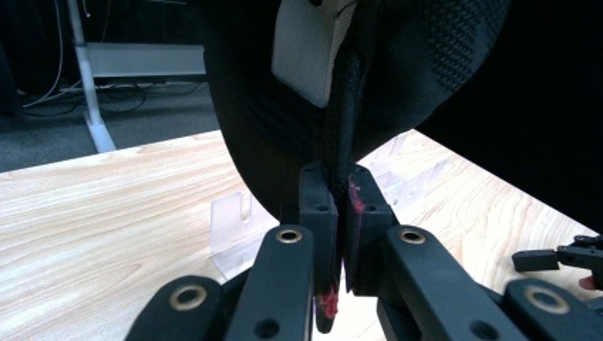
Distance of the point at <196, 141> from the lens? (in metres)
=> 0.43 metres.
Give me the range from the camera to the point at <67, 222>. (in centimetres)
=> 28 centimetres.
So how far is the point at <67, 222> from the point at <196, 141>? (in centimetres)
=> 19 centimetres.
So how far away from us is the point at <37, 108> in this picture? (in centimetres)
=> 148 centimetres.
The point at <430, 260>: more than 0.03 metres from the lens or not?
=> Yes.
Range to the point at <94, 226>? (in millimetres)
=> 283 millimetres.
